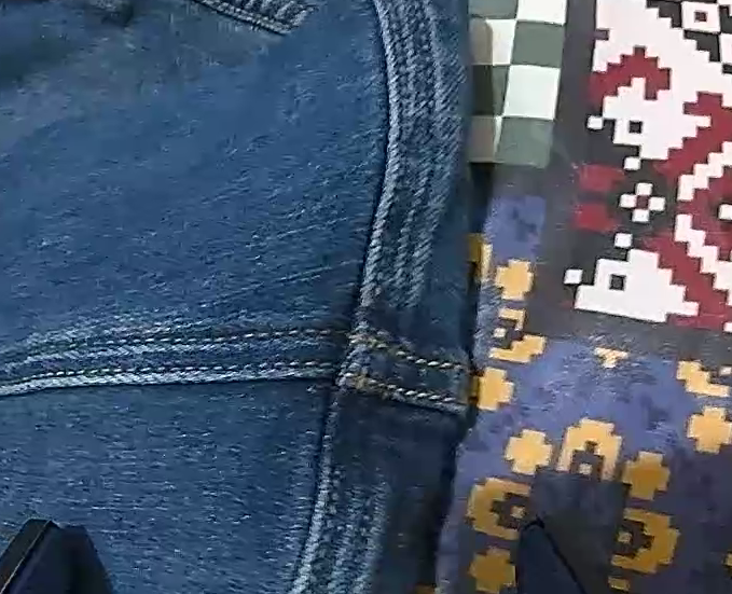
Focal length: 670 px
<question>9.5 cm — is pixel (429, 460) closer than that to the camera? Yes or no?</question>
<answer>no</answer>
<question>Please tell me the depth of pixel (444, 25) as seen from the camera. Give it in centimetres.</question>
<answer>13.8</answer>
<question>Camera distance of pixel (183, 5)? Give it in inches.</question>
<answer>6.8</answer>
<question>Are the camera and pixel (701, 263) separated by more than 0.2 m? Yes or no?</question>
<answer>no</answer>
